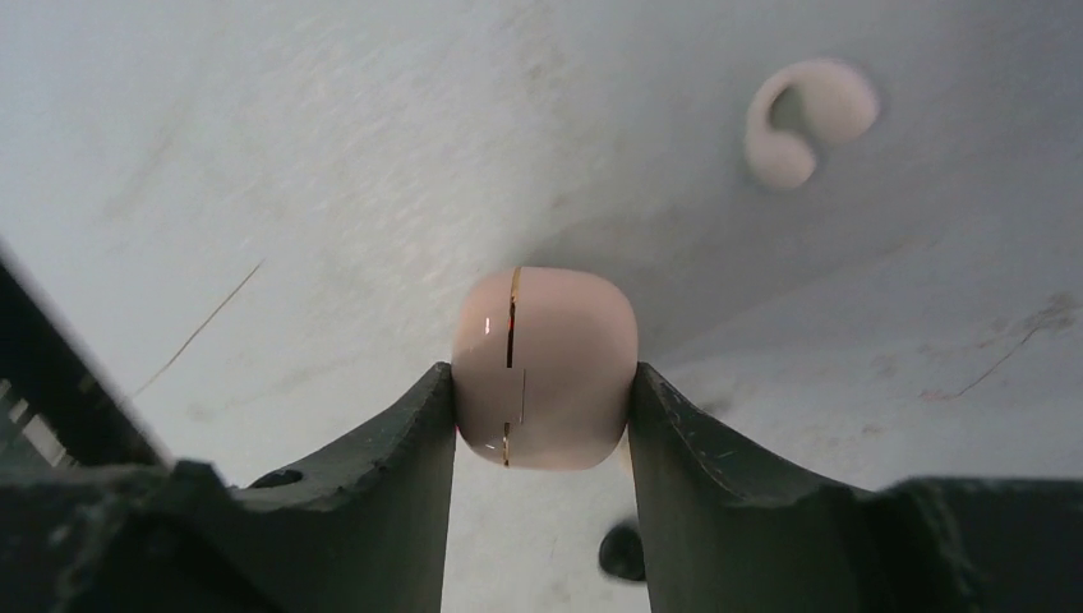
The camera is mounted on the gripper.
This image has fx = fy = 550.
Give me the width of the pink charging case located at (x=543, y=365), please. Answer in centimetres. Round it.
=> 4
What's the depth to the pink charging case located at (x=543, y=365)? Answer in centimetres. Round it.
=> 12
